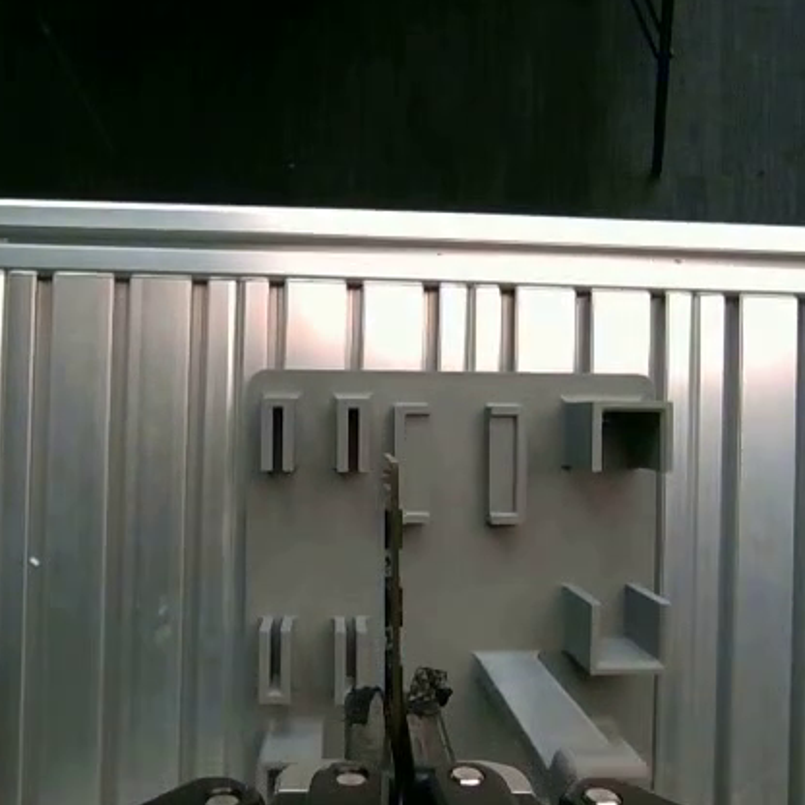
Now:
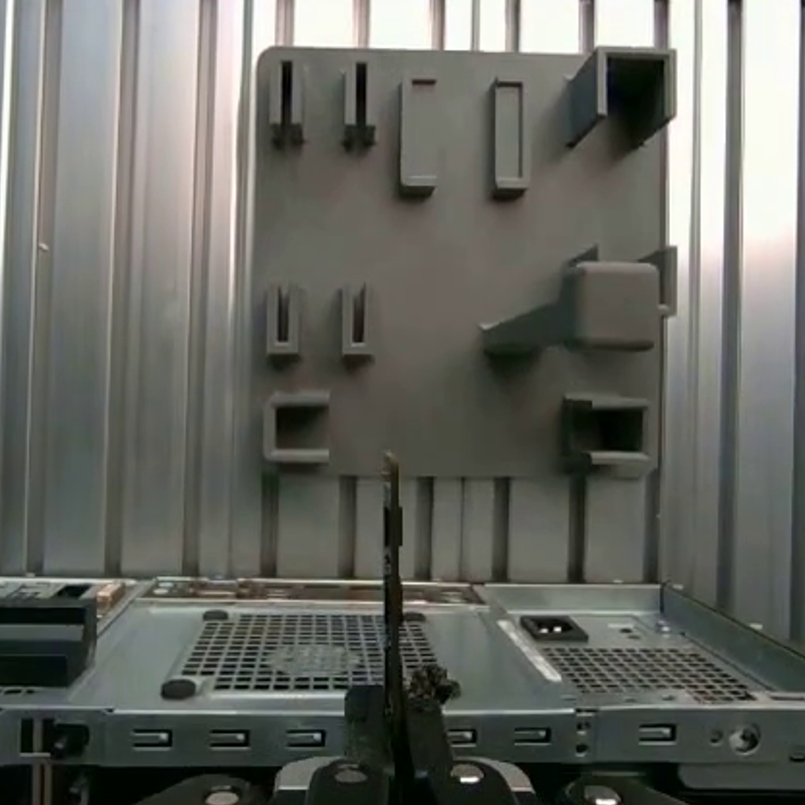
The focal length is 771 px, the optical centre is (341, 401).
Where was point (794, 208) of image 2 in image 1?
[790, 520]
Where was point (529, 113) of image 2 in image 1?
[523, 443]
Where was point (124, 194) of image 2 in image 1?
[115, 516]
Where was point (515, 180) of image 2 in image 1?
[509, 516]
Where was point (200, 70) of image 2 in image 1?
[191, 389]
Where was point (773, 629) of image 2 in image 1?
out of view
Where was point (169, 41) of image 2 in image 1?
[159, 359]
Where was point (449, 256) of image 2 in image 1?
[443, 580]
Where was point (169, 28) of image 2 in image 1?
[159, 345]
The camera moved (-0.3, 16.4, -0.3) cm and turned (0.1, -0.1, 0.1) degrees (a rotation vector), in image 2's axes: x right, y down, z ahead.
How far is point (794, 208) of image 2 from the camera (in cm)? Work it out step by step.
Match in image 1: (790, 520)
Lens distortion: small
With the camera's turn undone = (790, 520) rotated by (-0.1, 0.1, -0.1) degrees = (792, 521)
Shift in y = 521 - 208 = 313 px
Pixels from centre = 521 - 401 = 120 px
Depth = (focal length * move down - pixels from centre * move ahead) / shift = (771 * 16.4 - 120 * (-0.3)) / 313 = (12644.4 - (-36)) / 313 = 12680.4 / 313 = 40.5 cm
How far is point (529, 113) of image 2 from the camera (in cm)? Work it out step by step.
Match in image 1: (523, 443)
Lens distortion: small
With the camera's turn undone = (523, 443) rotated by (-0.1, 0.1, -0.1) degrees = (525, 444)
Shift in y = 444 - 113 = 331 px
Pixels from centre = 444 - 401 = 43 px
Depth = (focal length * move down - pixels from centre * move ahead) / shift = (771 * 16.4 - 43 * (-0.3)) / 331 = (12644.4 - (-12.9)) / 331 = 12657.3 / 331 = 38.2 cm
